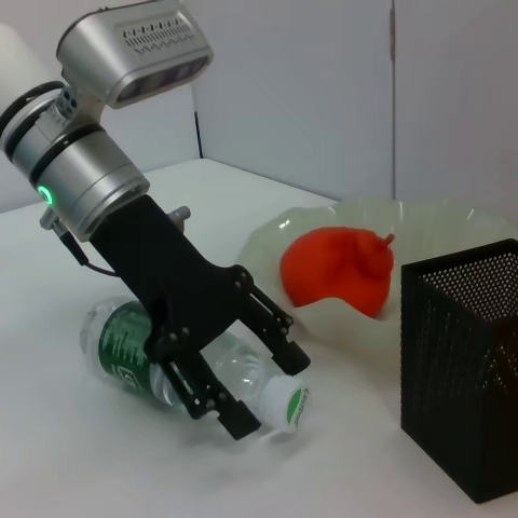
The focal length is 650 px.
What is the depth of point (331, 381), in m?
0.47
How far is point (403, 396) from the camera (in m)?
0.40
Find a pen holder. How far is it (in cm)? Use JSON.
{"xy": [466, 310], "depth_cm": 31.3}
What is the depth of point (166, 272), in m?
0.37
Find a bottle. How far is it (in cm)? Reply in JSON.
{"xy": [116, 329], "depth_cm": 46.2}
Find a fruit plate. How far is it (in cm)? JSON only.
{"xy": [430, 229], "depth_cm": 58.5}
